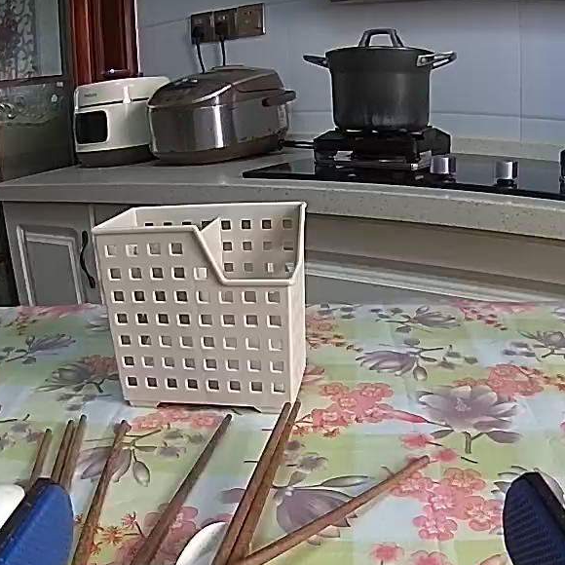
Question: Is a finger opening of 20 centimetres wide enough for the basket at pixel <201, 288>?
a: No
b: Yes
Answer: b

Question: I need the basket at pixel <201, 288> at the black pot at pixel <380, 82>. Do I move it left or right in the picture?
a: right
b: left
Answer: a

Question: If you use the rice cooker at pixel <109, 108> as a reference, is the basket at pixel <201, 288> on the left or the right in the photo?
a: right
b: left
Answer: a

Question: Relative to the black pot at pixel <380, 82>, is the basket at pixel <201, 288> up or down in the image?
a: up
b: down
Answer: b

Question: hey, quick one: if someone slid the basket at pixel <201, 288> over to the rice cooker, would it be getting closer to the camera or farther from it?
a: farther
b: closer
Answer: a

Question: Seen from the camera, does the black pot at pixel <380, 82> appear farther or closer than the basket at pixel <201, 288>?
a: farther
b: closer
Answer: a

